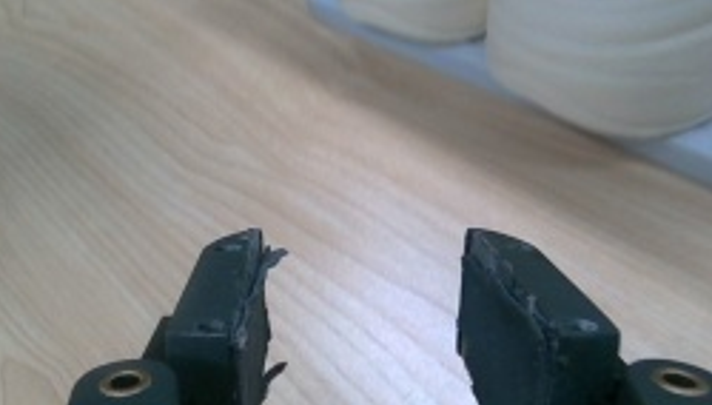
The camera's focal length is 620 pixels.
1. What's the range from the camera to the point at (462, 144)?
24.7 centimetres
2. Camera-wise, the point at (363, 349) or the point at (314, 132), which is closer?
The point at (363, 349)
3. depth from camera for the point at (647, 255)
20.2 centimetres
4. The point at (408, 235) or the point at (55, 9): which one is nearer the camera?
The point at (408, 235)
5. So how far away from us is the point at (368, 175) in this picture?
24.8 centimetres
6. What's the distance between the point at (462, 144) and the point at (647, 255)?
7.9 centimetres
7. Please determine how far apart the point at (368, 175) and the point at (55, 9) are.
26.4 centimetres
